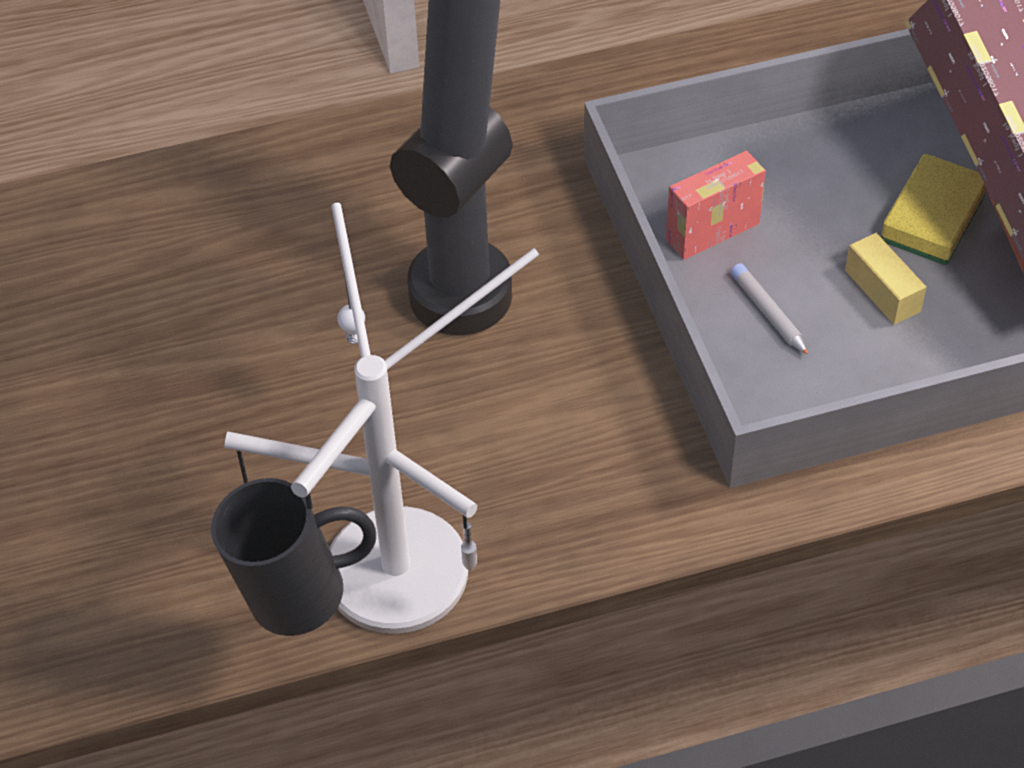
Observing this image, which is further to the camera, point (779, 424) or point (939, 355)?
point (939, 355)

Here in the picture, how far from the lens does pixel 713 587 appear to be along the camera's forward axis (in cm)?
240.9

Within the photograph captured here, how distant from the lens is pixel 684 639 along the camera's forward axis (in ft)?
7.760

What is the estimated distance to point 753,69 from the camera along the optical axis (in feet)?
6.012

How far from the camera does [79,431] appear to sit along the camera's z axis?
1687mm

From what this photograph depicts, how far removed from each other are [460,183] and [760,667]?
0.968m

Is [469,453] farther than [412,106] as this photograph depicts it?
No

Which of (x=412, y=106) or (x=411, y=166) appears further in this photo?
(x=412, y=106)

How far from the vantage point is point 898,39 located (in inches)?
73.13

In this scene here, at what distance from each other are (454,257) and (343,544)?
27.1cm

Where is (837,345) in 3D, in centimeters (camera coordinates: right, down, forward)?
(28.7, -3.4, 172.2)

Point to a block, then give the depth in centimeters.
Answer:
(885, 278), 171.9 centimeters

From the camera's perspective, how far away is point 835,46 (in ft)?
6.066

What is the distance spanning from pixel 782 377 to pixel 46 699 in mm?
673

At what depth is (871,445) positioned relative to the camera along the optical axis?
164.8cm

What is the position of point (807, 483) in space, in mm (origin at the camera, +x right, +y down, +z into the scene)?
(247, 83, 1637)

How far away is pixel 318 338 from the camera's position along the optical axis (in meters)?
1.743

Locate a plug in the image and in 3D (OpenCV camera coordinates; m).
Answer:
[468,549], at (-0.032, 0.123, 1.456)

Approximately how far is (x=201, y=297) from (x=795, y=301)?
0.537 meters
